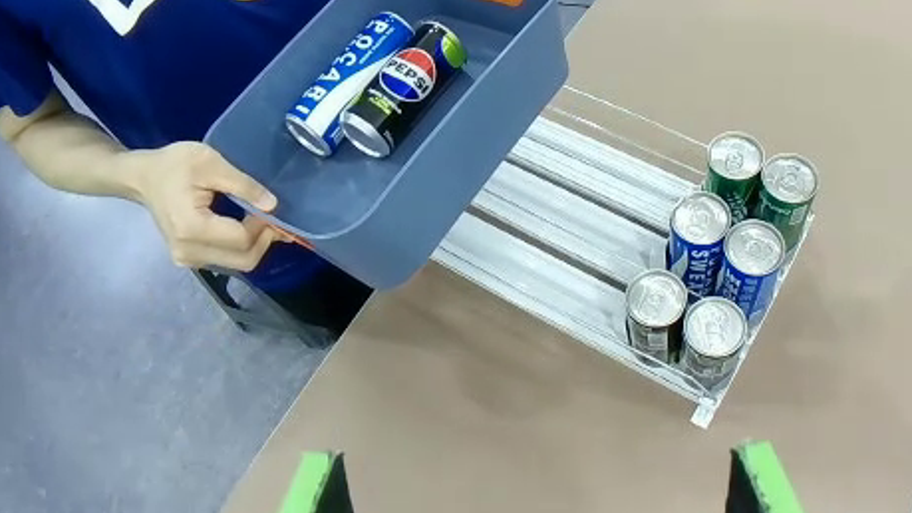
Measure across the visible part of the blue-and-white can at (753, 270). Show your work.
True span ≈ 4.7 cm
Edges: (723, 261), (777, 277)
Span in pixels = √((777 − 723)² + (277 − 261)²) = 56 px
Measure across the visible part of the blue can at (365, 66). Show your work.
True span ≈ 13.9 cm
Edges: (301, 144), (403, 20)
Span in pixels = √((403 − 301)² + (144 − 20)²) = 161 px
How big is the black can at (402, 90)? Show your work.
True span ≈ 12.3 cm
Edges: (357, 146), (451, 32)
Span in pixels = √((451 − 357)² + (146 − 32)²) = 148 px
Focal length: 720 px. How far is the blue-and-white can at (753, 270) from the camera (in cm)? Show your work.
Depth = focal length × true span / span in pixels = 720 × 4.7 / 56 = 60.4 cm
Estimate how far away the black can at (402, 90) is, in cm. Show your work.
Depth = focal length × true span / span in pixels = 720 × 12.3 / 148 = 59.8 cm
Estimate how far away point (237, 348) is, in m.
1.77
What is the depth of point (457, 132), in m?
0.50
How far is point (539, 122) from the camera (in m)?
0.83
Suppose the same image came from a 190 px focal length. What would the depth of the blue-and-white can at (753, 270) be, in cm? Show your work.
Depth = focal length × true span / span in pixels = 190 × 4.7 / 56 = 15.9 cm
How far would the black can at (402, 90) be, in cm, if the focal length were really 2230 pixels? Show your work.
Depth = focal length × true span / span in pixels = 2230 × 12.3 / 148 = 185.3 cm
